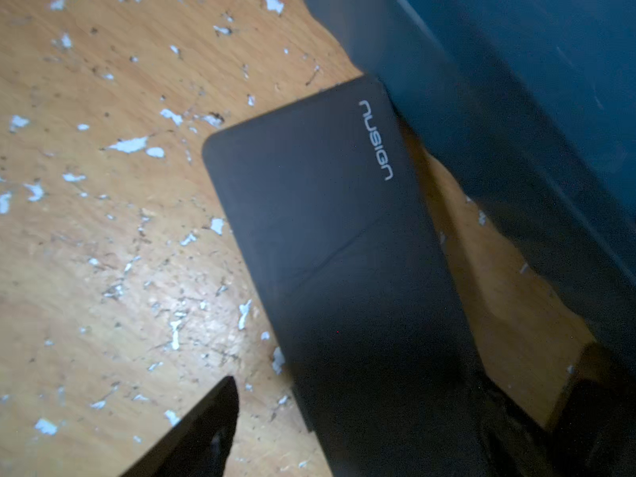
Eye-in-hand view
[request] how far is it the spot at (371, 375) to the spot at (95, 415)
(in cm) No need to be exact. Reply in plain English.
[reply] The spot at (371, 375) and the spot at (95, 415) sit about 12 cm from each other.
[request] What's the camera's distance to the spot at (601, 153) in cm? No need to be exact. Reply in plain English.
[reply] Measured from the camera, the spot at (601, 153) is 11 cm away.
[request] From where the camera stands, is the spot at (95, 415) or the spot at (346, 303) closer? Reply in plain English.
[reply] The nearer to the camera, of the spot at (95, 415) and the spot at (346, 303), is the spot at (346, 303).
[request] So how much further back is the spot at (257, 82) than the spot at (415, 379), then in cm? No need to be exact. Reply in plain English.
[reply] From the viewpoint, the spot at (257, 82) is farther than the spot at (415, 379) by approximately 2 cm.
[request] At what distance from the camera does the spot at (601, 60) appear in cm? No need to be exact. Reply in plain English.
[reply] From the lens, the spot at (601, 60) is about 11 cm away.
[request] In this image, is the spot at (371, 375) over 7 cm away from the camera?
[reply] yes
